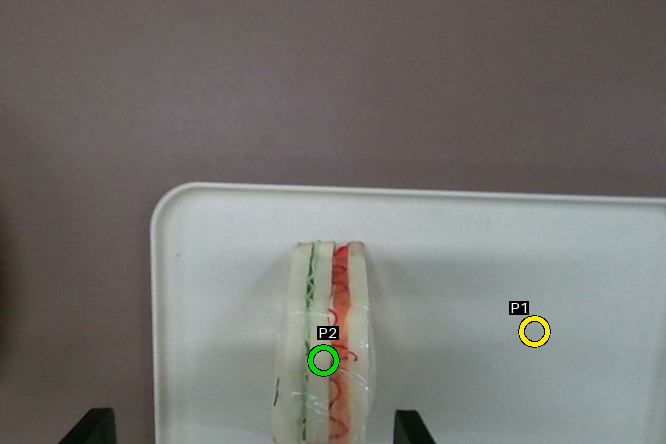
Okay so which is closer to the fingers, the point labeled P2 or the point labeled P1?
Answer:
The point labeled P2.
